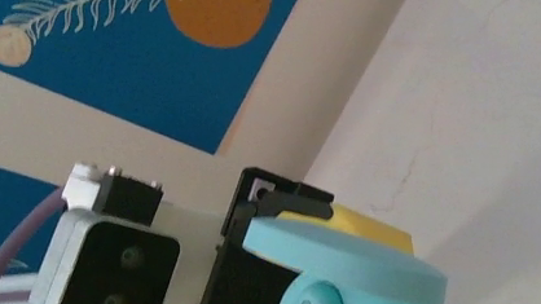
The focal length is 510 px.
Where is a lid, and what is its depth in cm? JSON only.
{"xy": [351, 261], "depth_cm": 12.0}
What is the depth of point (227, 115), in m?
0.77
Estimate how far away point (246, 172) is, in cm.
23.6
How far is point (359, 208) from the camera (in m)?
0.68
